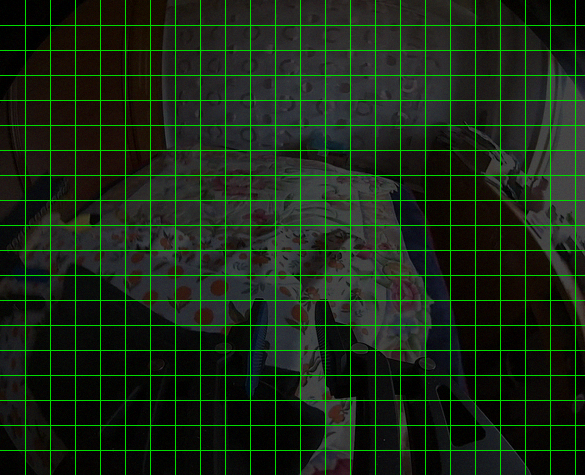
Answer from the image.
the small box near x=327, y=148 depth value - 1.64 m.
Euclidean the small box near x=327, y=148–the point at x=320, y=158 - 0.13 m.
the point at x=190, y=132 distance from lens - 1.78 m.
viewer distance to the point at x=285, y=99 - 1.52 m.
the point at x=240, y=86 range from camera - 1.47 m.
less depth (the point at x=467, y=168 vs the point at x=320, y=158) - The point at x=467, y=168.
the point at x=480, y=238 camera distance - 0.88 m.
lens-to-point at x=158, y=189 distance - 0.78 m.
